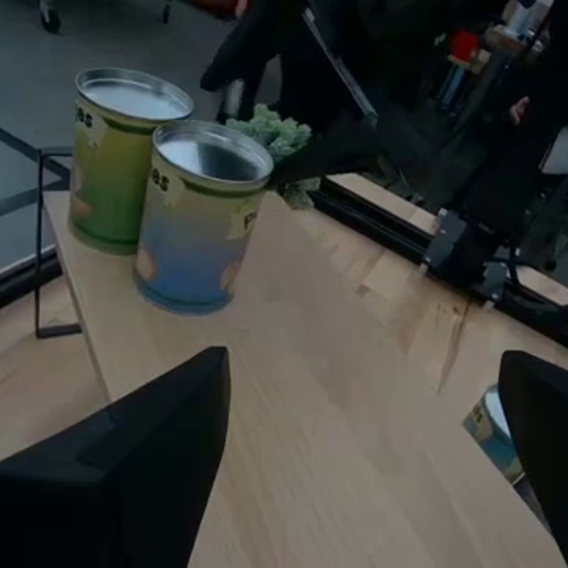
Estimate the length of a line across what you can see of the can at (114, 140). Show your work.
Real size ≈ 11.5 cm
Edge pixels: (76, 235), (143, 73)
Size in pixels = √((143 − 76)² + (235 − 73)²) = 175 px
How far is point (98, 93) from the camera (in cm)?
29.7
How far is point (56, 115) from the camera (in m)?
2.406
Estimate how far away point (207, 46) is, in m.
3.831
